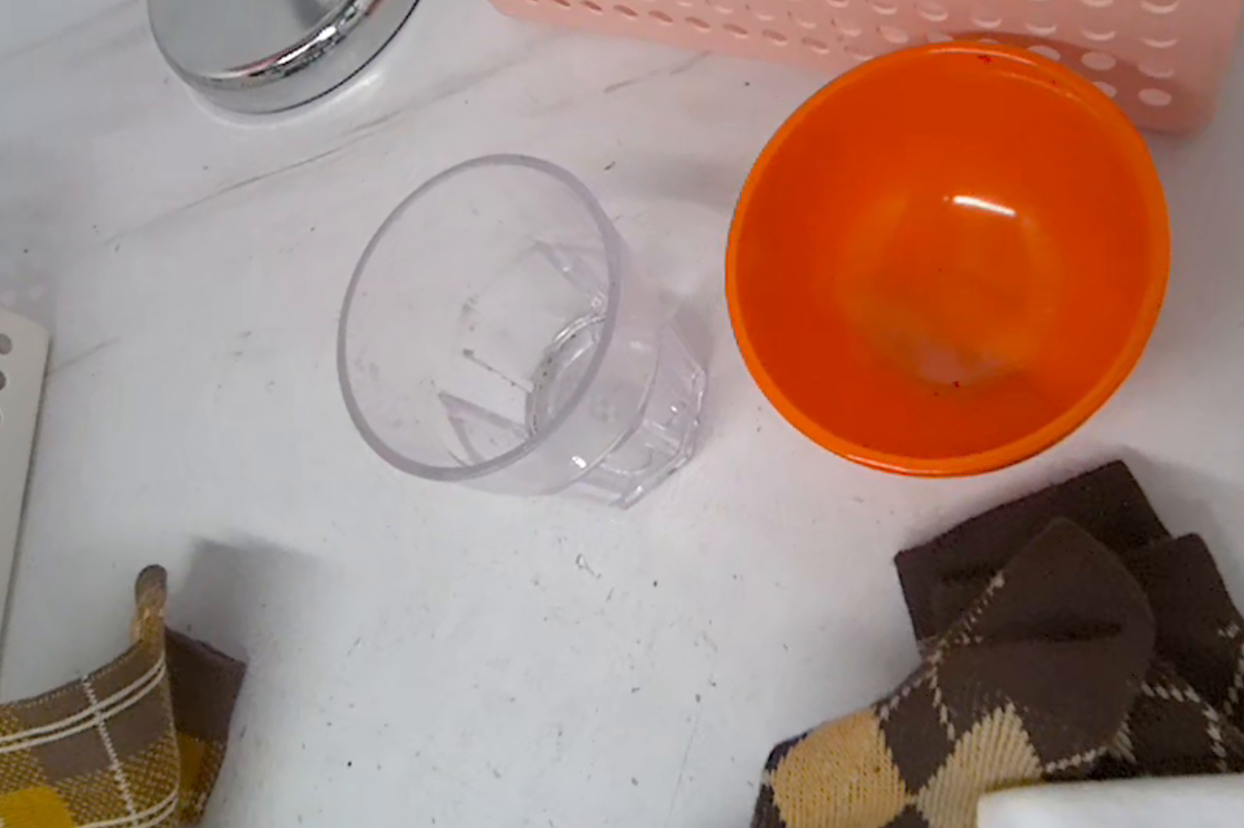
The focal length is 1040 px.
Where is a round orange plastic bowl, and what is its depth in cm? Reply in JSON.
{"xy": [948, 247], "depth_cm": 30.7}
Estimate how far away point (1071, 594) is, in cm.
24.5
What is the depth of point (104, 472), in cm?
41.9
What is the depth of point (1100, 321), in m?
0.264
